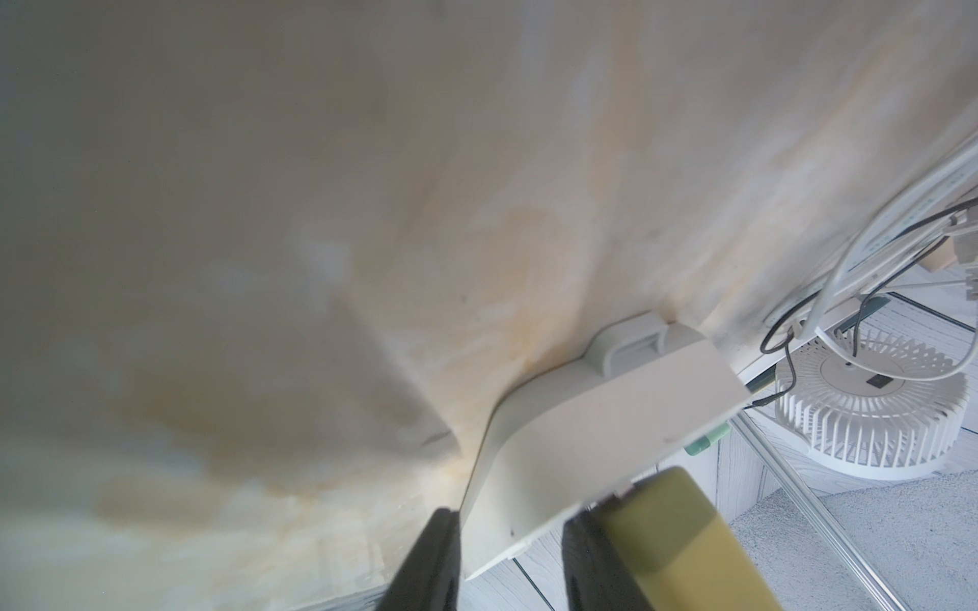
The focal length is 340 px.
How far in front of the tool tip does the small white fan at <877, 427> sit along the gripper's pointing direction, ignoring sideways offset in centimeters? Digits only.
15.7
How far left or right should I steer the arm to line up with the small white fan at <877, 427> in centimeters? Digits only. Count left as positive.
-32.8
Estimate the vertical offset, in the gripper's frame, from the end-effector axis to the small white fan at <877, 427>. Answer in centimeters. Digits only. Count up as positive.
-12.4
